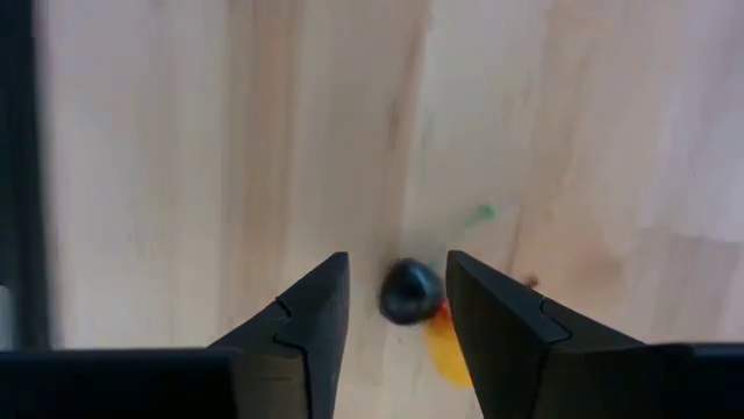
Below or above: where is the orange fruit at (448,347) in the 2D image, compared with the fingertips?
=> Below
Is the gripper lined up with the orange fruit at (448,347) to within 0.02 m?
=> Nope
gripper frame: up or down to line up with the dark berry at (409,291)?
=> Down
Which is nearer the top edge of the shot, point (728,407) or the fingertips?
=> The fingertips
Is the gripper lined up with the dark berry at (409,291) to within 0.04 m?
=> Yep
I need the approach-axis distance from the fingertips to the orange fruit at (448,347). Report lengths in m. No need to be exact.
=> About 0.03 m
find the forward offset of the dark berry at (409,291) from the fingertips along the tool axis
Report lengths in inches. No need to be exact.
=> About 1 in
